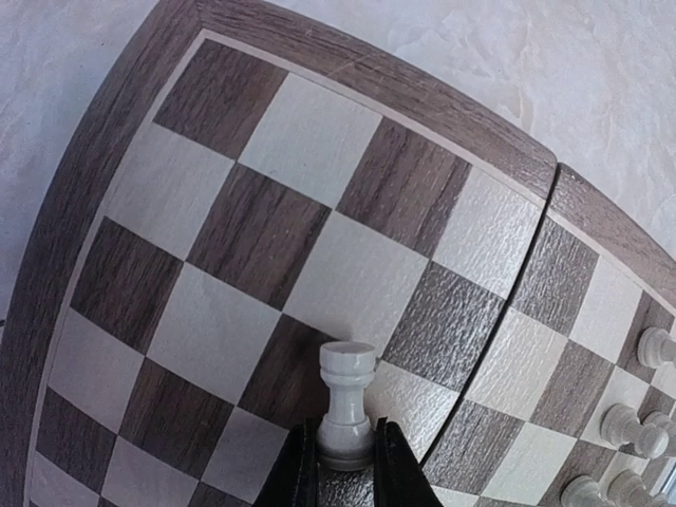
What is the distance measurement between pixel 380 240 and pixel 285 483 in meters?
0.065

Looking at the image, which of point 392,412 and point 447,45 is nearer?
point 392,412

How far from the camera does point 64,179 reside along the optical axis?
93mm

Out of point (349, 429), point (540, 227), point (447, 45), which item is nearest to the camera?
point (349, 429)

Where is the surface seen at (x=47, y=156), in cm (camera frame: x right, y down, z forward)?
(-11.8, -3.9, 11.5)

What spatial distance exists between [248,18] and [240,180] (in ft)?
0.173

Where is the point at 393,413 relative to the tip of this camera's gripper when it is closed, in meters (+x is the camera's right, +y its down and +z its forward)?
(0.014, -0.005, 0.006)

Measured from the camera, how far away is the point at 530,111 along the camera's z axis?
0.433 ft

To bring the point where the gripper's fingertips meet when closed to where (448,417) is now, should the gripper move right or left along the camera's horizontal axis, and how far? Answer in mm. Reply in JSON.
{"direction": "right", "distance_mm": 31}

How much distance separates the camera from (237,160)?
0.097 metres

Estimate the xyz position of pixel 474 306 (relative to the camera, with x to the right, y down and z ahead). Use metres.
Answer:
(0.039, 0.015, 0.102)

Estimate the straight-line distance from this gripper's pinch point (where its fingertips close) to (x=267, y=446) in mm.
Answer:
23

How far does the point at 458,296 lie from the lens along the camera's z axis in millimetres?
102

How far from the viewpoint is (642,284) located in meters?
0.109

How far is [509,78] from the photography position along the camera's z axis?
0.131 meters

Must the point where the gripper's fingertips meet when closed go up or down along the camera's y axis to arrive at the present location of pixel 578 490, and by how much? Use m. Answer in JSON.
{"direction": "down", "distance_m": 0.039}

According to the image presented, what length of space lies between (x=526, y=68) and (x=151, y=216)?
15.4cm

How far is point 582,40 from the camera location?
5.35 inches

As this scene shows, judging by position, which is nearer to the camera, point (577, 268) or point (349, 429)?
point (349, 429)

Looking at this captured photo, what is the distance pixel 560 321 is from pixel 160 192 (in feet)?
0.420

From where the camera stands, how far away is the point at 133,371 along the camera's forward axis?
0.310 ft

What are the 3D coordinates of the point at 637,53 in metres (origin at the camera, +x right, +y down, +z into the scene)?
(0.167, -0.112, 0.140)

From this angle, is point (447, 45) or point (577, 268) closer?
point (577, 268)

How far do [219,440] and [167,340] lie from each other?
33 mm

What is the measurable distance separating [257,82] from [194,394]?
0.091 m

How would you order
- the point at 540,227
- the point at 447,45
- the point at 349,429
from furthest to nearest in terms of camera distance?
1. the point at 447,45
2. the point at 540,227
3. the point at 349,429

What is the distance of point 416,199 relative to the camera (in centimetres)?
10.1
